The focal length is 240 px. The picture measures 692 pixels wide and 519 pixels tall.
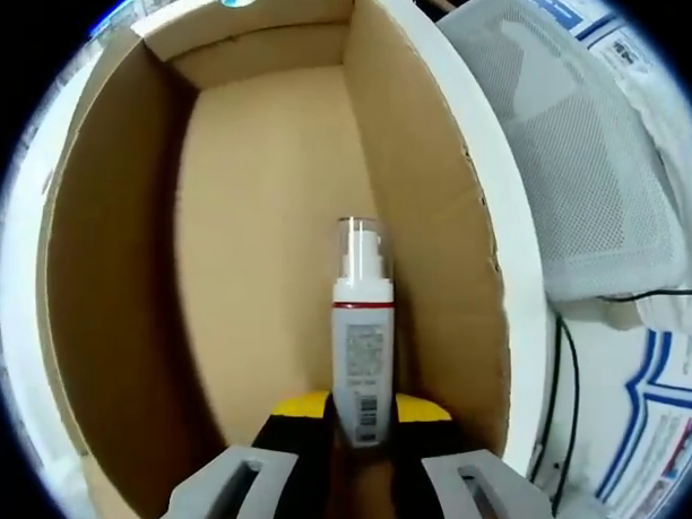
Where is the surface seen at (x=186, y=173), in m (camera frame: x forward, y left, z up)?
(0.127, 0.108, 0.061)

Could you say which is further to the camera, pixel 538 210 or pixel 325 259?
pixel 538 210

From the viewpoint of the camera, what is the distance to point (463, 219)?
0.211ft

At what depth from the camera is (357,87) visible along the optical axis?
13.1 centimetres

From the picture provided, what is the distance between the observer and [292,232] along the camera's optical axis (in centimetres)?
13.0

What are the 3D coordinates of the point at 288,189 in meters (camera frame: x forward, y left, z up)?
(0.133, 0.034, 0.041)

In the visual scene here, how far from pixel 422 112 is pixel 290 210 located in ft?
0.287

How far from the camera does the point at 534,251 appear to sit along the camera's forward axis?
0.161m

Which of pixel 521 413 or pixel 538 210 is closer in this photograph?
pixel 521 413

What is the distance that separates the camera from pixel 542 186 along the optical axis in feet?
0.559

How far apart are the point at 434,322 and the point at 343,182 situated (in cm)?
9.4

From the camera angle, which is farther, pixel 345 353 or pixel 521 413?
pixel 521 413

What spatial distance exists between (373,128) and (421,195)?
0.061 meters

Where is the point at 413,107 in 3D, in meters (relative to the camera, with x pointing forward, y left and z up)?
(0.077, -0.025, 0.060)

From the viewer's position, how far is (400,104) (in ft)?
0.280

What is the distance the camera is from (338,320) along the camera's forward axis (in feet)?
0.310

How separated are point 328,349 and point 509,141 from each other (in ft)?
0.904

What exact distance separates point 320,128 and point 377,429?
17.6 centimetres

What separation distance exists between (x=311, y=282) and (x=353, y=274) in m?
0.035

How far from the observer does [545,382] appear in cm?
14.9

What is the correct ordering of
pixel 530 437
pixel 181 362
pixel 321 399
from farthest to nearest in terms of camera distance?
1. pixel 530 437
2. pixel 181 362
3. pixel 321 399

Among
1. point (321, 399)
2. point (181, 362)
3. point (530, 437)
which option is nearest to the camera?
point (321, 399)

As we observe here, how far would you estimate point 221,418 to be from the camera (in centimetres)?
10.7
